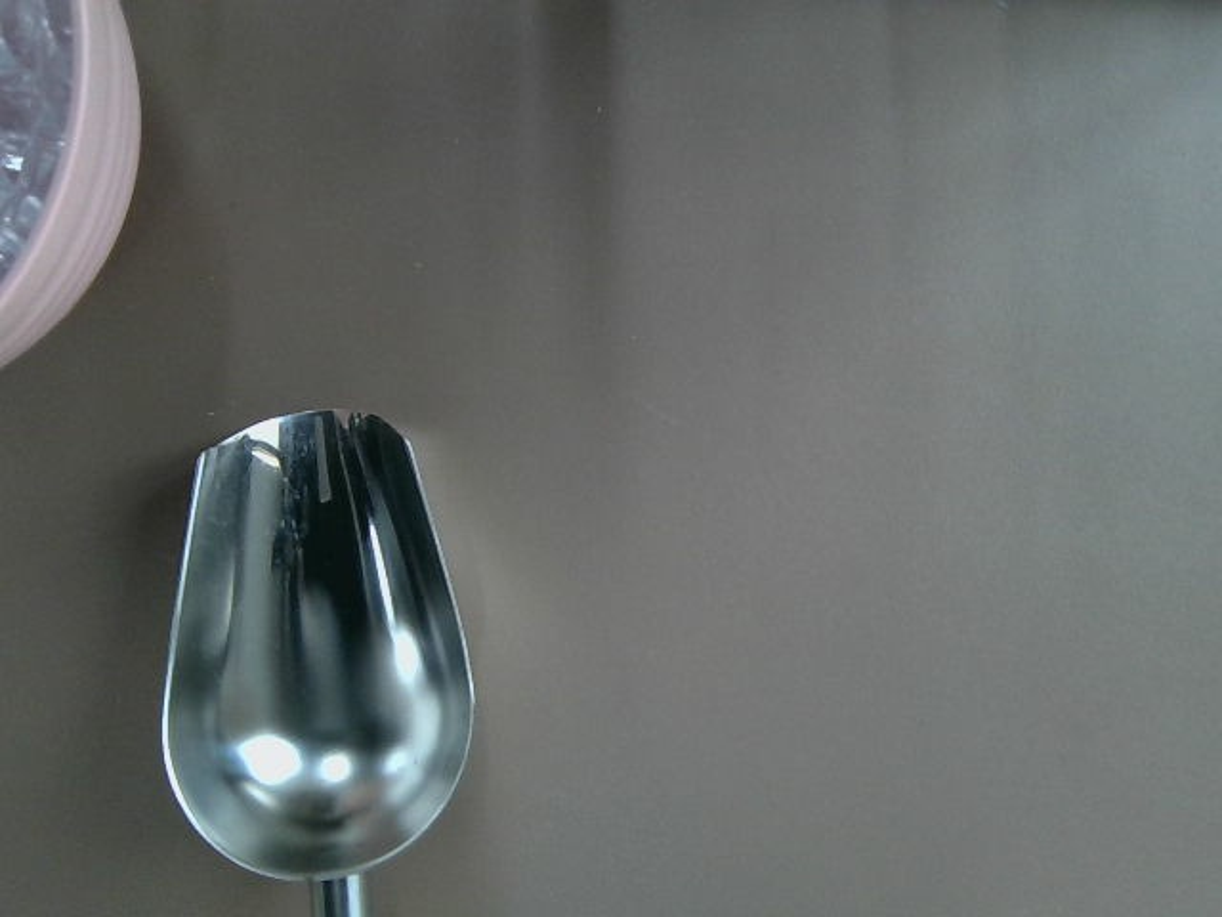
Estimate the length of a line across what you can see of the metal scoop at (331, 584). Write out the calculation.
True size: about 14.7 cm
Opposite edges: (299, 877), (351, 414)
Size in pixels = sqrt((351 - 299)^2 + (877 - 414)^2) = 466 px
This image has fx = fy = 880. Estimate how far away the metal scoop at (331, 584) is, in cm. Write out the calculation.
Distance from the camera = focal length * true size / size in pixels = 880 * 14.7 / 466 = 27.8 cm
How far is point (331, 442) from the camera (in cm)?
29.9
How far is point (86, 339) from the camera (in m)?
0.30
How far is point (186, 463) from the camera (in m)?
0.31
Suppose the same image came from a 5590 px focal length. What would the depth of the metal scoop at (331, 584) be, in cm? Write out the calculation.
Distance from the camera = focal length * true size / size in pixels = 5590 * 14.7 / 466 = 176.3 cm
